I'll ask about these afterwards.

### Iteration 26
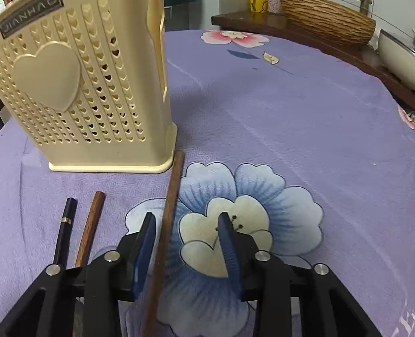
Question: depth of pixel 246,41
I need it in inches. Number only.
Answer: 14.4

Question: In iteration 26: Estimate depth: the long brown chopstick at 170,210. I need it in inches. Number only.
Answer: 5.4

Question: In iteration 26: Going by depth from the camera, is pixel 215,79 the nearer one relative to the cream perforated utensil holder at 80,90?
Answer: No.


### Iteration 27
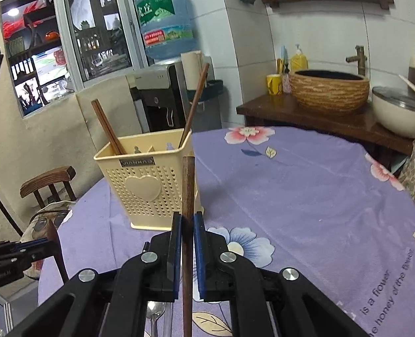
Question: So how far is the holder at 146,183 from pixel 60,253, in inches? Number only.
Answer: 6.1

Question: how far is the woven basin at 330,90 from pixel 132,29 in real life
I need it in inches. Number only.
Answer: 42.1

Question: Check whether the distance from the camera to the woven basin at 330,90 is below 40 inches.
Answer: Yes.

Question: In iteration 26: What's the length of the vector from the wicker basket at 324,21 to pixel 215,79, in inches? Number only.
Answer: 20.2


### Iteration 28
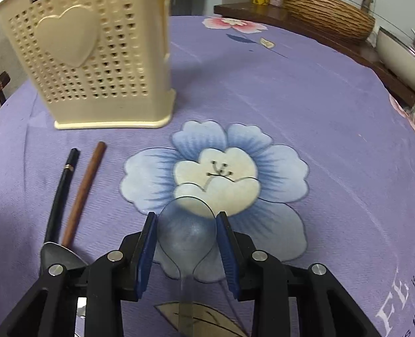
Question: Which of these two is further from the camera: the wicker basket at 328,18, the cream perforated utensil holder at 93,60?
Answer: wicker basket

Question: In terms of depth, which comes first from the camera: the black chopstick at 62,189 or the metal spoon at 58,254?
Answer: metal spoon

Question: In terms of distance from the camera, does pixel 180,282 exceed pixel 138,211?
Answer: No.


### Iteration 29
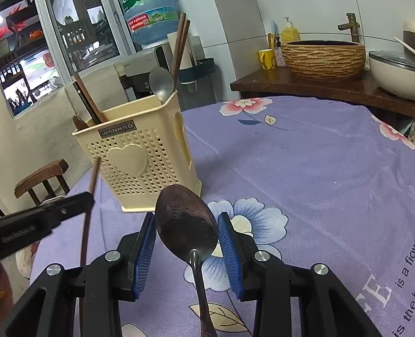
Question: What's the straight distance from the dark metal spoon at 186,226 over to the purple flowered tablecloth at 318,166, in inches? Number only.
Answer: 10.3

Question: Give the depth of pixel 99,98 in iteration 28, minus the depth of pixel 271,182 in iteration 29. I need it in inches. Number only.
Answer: -5.7

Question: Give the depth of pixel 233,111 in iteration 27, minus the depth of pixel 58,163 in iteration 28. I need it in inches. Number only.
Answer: 34.7


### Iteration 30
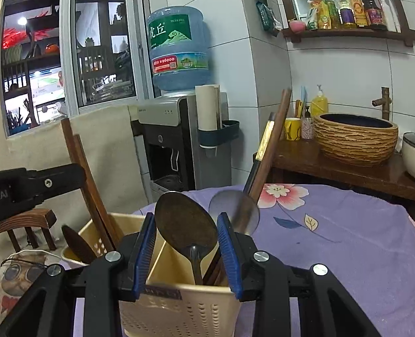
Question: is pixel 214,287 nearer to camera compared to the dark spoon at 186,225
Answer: Yes.

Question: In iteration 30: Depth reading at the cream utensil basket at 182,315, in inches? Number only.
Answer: 4.7

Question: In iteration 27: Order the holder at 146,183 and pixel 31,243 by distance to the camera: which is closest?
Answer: pixel 31,243

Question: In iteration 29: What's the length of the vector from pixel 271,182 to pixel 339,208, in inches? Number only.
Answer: 4.4

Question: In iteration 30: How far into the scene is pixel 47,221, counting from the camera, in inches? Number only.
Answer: 16.3

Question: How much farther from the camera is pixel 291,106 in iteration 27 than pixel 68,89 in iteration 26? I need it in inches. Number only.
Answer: 28.5

